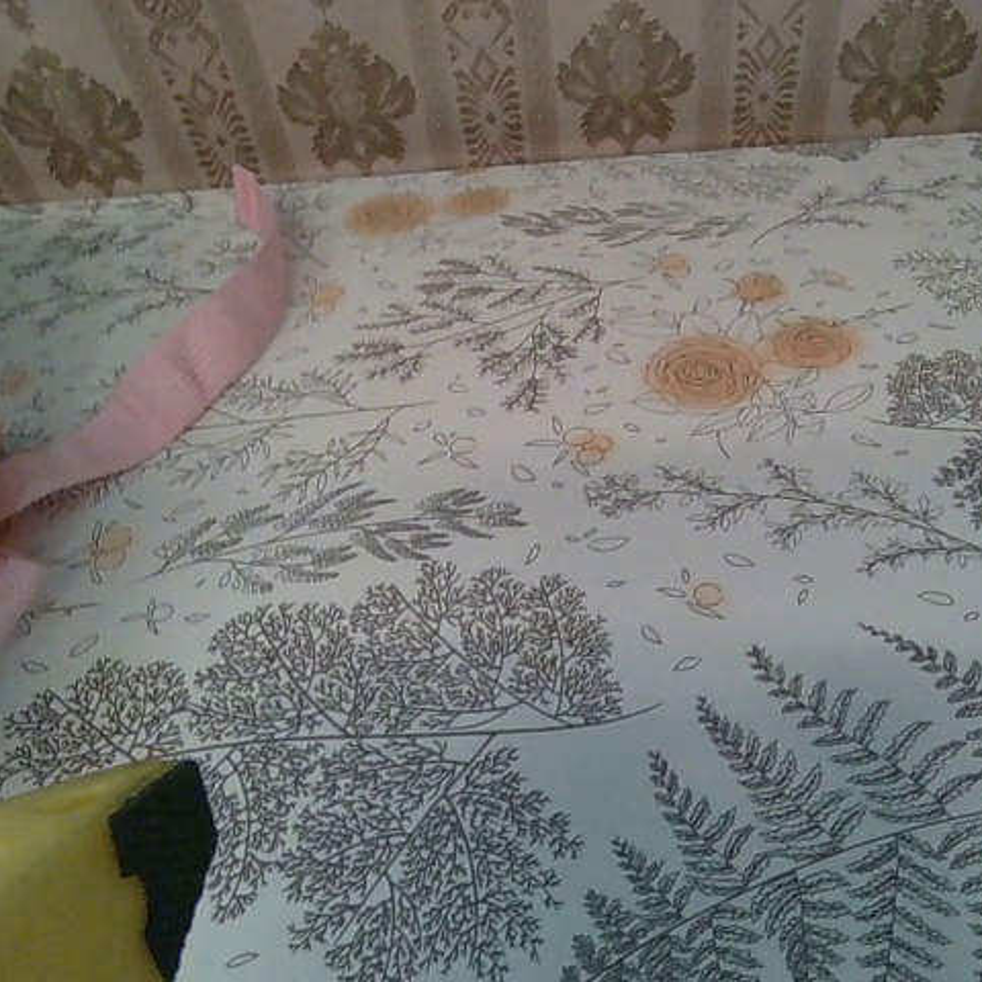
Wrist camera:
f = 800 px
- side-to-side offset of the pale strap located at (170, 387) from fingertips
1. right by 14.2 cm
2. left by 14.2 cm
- 2.
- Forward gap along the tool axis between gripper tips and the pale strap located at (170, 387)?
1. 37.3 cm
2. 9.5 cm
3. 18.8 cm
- 3.
